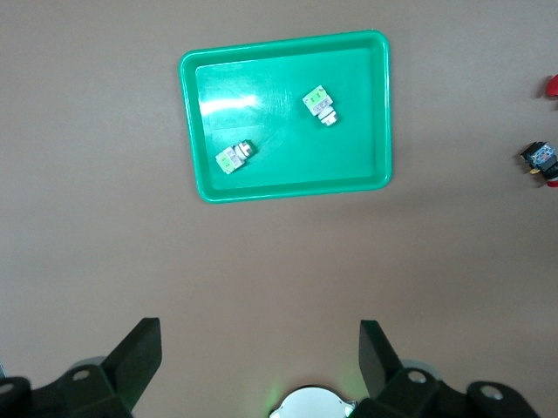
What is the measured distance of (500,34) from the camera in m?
0.538

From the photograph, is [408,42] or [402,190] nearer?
[408,42]

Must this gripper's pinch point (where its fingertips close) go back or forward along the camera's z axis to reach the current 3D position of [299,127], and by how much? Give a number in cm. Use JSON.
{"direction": "forward", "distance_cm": 42.0}

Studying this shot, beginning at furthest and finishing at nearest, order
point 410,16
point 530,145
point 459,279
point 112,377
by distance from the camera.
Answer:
point 459,279
point 530,145
point 410,16
point 112,377

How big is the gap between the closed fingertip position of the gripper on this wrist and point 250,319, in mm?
543

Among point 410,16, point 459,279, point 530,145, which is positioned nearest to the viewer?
point 410,16

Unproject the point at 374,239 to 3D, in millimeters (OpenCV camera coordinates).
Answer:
(173, 51, 632)

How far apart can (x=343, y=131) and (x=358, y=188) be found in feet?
0.338

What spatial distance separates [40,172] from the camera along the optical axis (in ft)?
2.025

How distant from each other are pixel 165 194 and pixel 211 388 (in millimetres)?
435

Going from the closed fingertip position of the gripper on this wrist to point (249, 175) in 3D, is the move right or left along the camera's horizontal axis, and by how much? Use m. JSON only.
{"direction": "left", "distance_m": 0.047}

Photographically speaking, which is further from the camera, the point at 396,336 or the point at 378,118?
the point at 396,336

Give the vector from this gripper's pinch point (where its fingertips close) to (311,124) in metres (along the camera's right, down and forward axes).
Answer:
(0.062, -0.215, 0.418)

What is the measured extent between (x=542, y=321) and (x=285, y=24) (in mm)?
741

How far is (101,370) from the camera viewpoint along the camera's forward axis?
0.355 ft

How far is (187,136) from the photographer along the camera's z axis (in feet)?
1.949

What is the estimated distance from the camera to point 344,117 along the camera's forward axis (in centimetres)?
57.8

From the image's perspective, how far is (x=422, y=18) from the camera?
1.756ft

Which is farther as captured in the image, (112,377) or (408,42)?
(408,42)

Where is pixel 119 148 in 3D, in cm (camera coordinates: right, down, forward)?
(-29.2, -11.5, 60.2)

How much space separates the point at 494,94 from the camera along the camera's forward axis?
56.1 cm

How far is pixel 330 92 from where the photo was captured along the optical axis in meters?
0.568

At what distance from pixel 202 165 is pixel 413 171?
37.3cm

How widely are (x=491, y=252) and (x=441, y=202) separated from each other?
0.143m

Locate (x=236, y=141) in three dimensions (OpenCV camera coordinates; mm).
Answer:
(-79, -125, 594)

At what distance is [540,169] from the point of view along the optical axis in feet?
1.856

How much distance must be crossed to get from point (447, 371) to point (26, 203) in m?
0.903
